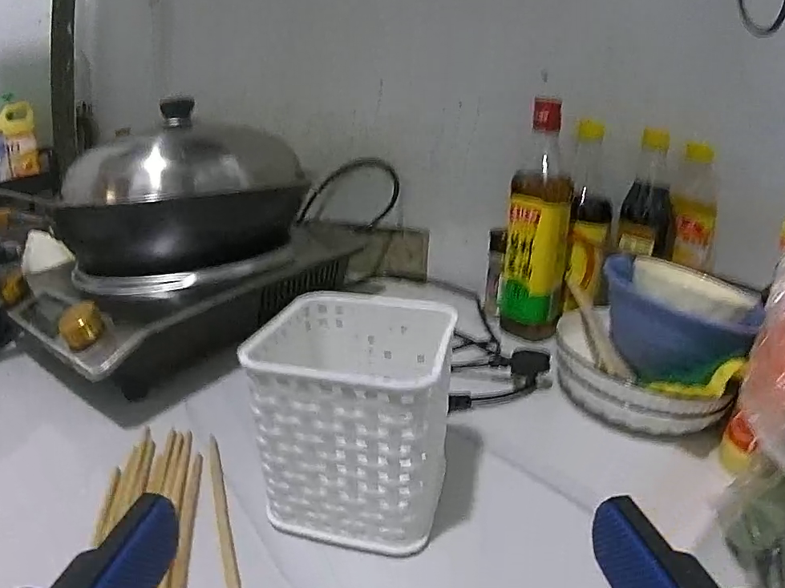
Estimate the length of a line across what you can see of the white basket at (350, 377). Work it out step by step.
Actual size ≈ 15.3 cm
Edges: (330, 541), (351, 295)
Apparent size = √((351 − 330)² + (541 − 295)²) = 247 px
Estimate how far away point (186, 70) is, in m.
0.776
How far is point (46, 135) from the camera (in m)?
0.914
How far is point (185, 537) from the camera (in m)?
0.269
